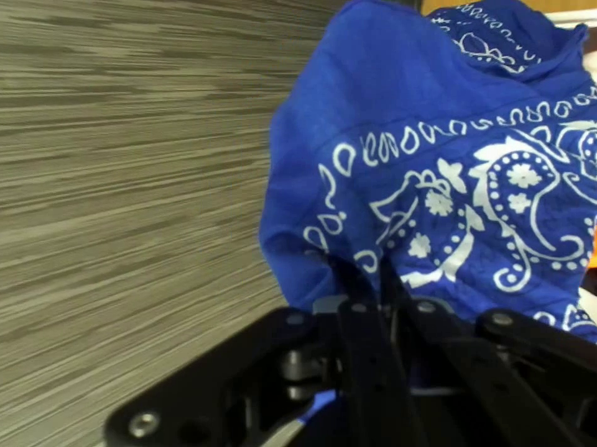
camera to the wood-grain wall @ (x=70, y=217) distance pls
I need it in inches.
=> 16.1 inches.
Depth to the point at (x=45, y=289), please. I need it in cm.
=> 40.0 centimeters.
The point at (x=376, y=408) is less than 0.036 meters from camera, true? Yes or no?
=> No.
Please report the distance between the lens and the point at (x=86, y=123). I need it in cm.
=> 40.8 centimeters.
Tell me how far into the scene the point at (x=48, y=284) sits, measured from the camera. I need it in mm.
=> 402 millimeters.
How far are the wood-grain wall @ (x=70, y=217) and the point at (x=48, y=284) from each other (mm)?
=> 63 millimeters.
